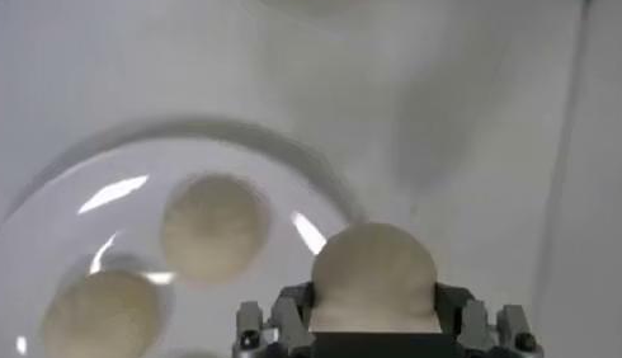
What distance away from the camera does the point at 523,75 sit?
1.539ft

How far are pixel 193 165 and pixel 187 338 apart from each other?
0.552 feet

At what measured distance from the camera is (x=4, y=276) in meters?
0.389

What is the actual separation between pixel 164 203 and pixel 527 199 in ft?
1.278

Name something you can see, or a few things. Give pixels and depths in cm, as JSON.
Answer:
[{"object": "plate", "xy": [59, 199], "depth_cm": 39.6}]

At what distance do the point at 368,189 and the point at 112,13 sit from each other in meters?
0.303

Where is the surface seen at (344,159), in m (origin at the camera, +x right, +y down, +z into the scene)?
(0.037, -0.021, 0.447)

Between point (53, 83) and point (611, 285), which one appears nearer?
point (611, 285)

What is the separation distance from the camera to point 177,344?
0.410 m

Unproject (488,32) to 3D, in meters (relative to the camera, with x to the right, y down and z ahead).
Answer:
(0.206, -0.170, 0.469)

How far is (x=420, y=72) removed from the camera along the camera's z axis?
1.523 feet

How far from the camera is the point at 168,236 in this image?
16.05 inches

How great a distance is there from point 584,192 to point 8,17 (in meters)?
0.549

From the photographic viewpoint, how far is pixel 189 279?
412 millimetres

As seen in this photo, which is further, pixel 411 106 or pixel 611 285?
pixel 411 106

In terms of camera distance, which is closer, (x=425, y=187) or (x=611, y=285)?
(x=611, y=285)

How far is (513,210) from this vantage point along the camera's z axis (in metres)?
0.459

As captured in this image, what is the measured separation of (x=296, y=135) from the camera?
0.440 metres
